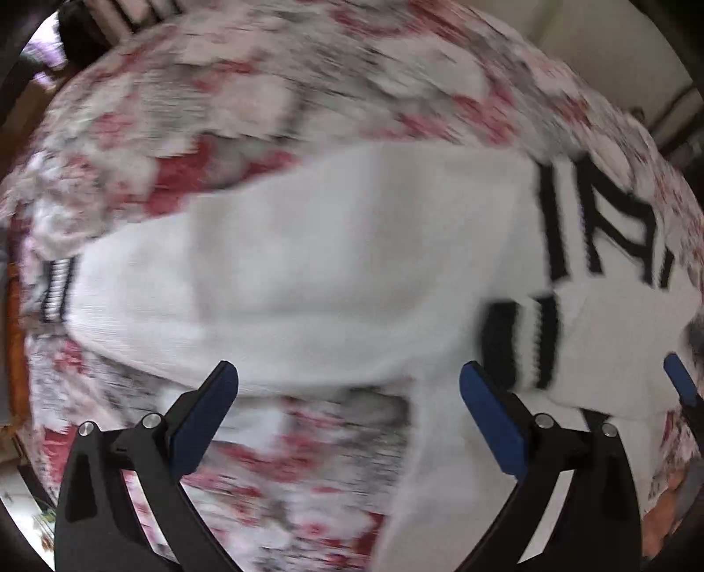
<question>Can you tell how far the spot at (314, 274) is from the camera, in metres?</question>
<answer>approximately 0.180 m</answer>
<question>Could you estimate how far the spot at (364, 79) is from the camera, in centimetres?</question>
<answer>approximately 18.2 cm</answer>
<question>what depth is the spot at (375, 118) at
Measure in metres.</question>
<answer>approximately 0.188 m</answer>
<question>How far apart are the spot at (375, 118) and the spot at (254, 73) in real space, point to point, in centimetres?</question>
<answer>approximately 12.0 cm</answer>
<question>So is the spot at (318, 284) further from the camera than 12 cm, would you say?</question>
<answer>yes</answer>
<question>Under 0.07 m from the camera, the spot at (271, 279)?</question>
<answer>no</answer>
